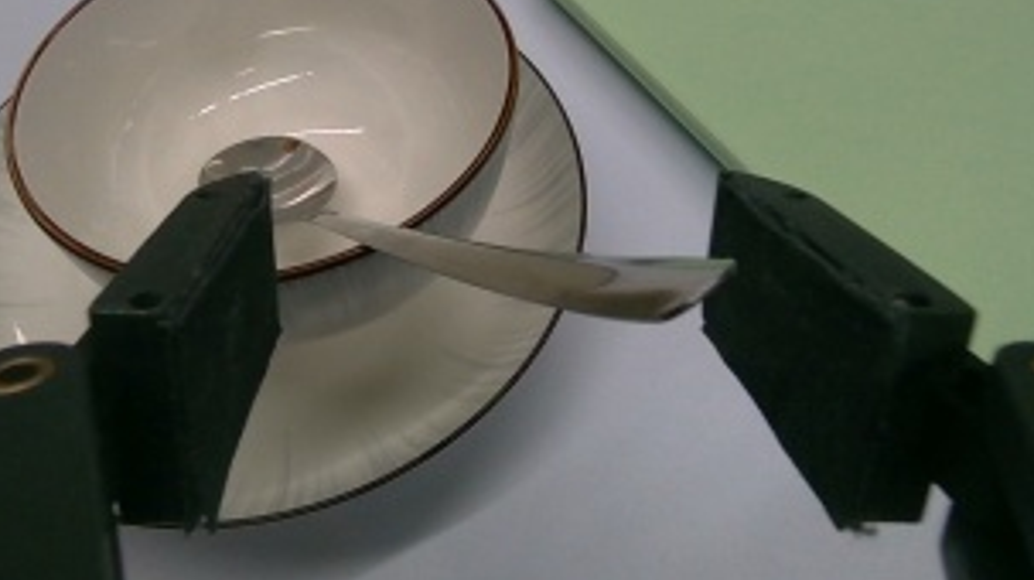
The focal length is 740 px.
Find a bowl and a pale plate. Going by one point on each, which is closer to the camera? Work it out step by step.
Bowl: at (319, 35), depth: about 21.3 cm
Pale plate: at (373, 394), depth: about 18.4 cm
Comparison: 18.4 < 21.3
Closer: pale plate
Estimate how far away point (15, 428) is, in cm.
6.0
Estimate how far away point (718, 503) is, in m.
0.17
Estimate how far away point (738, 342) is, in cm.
9.3
